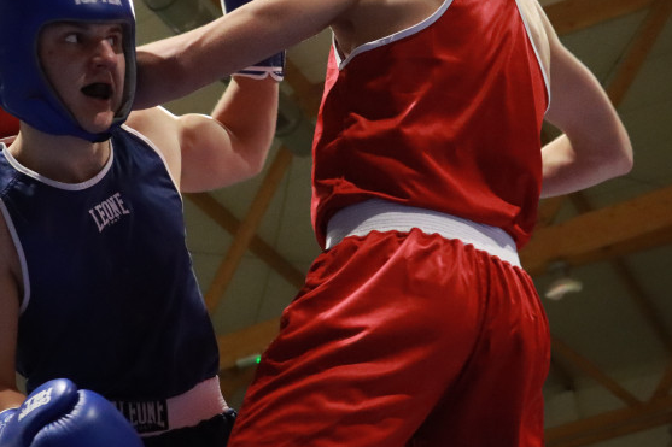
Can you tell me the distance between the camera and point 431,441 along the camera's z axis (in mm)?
1409

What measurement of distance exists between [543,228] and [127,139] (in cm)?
598

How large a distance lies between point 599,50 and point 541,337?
6221 millimetres

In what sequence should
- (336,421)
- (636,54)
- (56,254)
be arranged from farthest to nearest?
(636,54) → (56,254) → (336,421)

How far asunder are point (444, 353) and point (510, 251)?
0.79ft

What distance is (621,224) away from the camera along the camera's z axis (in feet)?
23.1

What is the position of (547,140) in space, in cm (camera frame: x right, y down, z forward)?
(147, -58, 768)

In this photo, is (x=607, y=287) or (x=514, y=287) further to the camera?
(x=607, y=287)

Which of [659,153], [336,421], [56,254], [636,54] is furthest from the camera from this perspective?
[659,153]

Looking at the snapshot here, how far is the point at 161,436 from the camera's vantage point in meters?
1.55

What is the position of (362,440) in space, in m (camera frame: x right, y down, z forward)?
(0.03, 0.25, 1.23)

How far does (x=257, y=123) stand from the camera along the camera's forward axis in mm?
1918

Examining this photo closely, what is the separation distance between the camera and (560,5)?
6.59 metres

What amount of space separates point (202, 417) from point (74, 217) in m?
0.35

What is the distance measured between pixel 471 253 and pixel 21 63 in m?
0.62

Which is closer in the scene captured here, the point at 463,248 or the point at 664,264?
the point at 463,248

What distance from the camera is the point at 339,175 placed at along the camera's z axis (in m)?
1.47

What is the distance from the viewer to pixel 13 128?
5.68ft

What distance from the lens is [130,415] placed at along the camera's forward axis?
1.54 meters

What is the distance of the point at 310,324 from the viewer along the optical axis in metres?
1.30

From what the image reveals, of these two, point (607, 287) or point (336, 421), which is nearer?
point (336, 421)

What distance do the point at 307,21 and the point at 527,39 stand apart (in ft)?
1.26

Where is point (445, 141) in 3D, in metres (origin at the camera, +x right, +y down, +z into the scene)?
(0.14, -0.11, 1.45)
